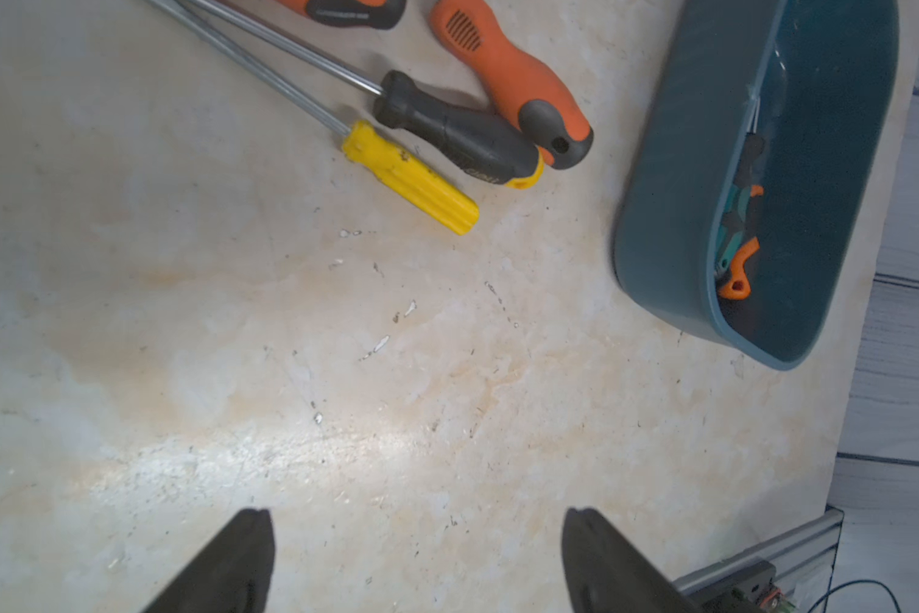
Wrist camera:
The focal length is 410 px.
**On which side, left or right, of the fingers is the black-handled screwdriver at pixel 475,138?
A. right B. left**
A

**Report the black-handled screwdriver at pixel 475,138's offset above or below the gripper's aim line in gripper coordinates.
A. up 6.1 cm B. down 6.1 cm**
A

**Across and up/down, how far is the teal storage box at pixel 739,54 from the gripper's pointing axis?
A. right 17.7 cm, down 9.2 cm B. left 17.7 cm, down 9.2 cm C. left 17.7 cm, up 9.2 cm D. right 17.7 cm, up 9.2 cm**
D

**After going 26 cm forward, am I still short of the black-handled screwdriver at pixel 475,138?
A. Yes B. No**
B

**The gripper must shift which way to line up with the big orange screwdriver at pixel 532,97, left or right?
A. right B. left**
A

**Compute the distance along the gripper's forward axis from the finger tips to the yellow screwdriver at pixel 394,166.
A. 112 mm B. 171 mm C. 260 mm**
A

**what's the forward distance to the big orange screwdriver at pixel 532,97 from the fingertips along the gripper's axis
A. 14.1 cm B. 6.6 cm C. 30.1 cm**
A

